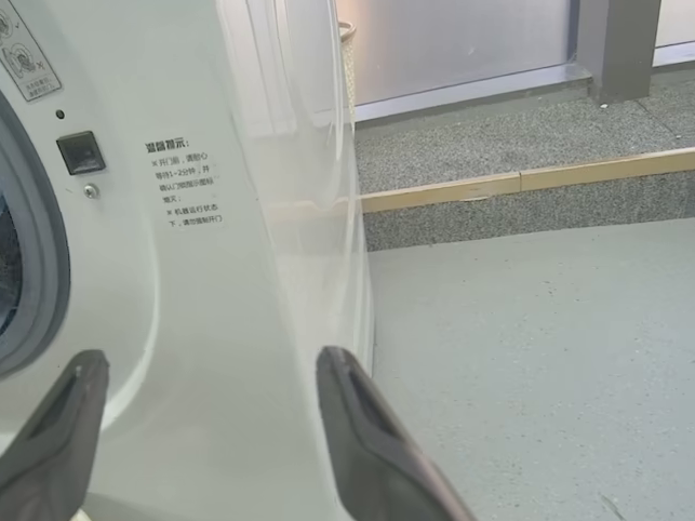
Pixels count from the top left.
The washing machine @ <216, 41> — depth? Round it. -> Approximately 21 cm.
Which lies at the greater depth: the wooden strip @ <605, 171> or the surface at <390, 112>? -> The surface at <390, 112>.
What is the Euclidean distance between the washing machine @ <216, 41> and the surface at <657, 236>? Round it. -> Approximately 81 cm.
The surface at <657, 236> is less than 200 cm from camera, true? -> Yes.
what is distance of the surface at <481, 336> to the camera
Round it. -> Approximately 74 cm.
